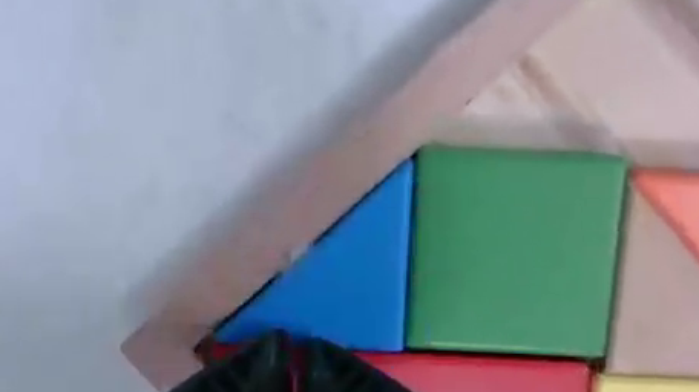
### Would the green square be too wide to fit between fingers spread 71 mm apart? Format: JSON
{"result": false}

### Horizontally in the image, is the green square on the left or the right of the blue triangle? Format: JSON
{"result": "right"}

